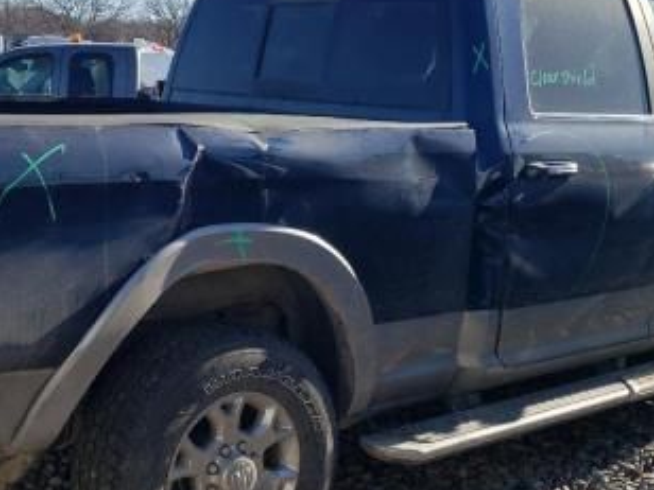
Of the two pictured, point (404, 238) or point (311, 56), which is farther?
point (311, 56)

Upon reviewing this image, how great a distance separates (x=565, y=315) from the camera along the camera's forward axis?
4100mm

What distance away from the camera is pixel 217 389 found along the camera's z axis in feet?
9.75

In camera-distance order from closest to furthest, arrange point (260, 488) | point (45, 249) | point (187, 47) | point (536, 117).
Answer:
point (45, 249) → point (260, 488) → point (536, 117) → point (187, 47)

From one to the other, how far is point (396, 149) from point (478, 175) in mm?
385

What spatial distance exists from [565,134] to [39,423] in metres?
2.23

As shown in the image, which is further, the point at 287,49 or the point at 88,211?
the point at 287,49

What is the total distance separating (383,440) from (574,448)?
1.54 m

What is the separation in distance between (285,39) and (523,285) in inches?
57.7

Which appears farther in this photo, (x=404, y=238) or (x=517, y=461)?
(x=517, y=461)

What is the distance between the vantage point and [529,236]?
3.82 m

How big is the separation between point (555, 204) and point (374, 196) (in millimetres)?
851

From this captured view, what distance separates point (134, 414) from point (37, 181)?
702 millimetres

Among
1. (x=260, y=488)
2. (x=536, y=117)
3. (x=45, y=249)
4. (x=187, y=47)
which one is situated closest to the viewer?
(x=45, y=249)

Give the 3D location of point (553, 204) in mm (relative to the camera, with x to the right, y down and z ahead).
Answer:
(792, -141, 3883)

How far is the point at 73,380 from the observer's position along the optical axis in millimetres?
2704

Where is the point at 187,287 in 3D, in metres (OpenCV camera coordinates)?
(-0.41, 0.13, 3.11)

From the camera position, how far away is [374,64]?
4.08 metres

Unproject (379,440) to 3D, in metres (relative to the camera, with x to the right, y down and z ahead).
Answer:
(0.17, 0.64, 3.50)

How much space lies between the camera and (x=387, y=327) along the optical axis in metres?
3.49

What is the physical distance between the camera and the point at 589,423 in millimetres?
5099

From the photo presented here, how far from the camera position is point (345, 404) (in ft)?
11.4

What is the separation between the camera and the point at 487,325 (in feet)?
12.5
